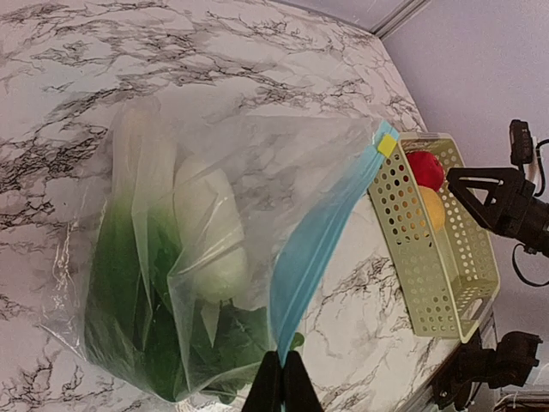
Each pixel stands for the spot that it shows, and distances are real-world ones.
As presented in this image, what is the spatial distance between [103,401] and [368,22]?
0.832 m

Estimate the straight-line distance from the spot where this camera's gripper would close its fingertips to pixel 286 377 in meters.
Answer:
0.021

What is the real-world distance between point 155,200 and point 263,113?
6.84 inches

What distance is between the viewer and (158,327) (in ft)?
0.664

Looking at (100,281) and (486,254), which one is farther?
(486,254)

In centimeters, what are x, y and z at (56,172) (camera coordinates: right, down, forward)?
(-20.2, -3.5, 20.7)

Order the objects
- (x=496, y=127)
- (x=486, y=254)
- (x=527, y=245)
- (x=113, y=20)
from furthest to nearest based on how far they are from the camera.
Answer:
(x=496, y=127), (x=486, y=254), (x=113, y=20), (x=527, y=245)

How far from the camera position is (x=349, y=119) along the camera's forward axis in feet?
1.352

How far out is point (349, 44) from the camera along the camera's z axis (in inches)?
20.58

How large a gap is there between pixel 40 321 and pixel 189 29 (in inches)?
14.88

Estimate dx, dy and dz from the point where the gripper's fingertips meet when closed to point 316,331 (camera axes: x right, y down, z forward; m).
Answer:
(0.039, 0.077, 0.202)

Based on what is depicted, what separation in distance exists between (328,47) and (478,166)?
40.7 cm

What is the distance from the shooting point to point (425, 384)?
35.8 cm

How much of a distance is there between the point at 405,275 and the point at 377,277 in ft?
0.151

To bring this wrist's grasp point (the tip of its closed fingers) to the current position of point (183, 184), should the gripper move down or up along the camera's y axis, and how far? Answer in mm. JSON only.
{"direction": "up", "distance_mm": 80}

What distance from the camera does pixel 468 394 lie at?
40.7 centimetres

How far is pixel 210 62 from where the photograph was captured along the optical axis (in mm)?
329

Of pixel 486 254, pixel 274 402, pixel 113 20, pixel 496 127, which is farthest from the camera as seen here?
pixel 496 127

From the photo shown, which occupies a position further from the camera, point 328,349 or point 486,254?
point 486,254

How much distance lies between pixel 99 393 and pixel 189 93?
0.314 metres

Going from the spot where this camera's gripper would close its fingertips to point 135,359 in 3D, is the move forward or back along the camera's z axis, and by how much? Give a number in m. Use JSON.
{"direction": "forward", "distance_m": 0.096}

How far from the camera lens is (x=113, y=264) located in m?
0.210

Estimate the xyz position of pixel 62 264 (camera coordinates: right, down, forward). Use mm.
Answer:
(-181, 44, 192)

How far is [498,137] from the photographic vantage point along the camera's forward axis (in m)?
0.479

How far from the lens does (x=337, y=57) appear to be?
1.568ft

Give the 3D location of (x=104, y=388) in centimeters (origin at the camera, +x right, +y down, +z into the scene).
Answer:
(-14.5, 14.5, 17.8)
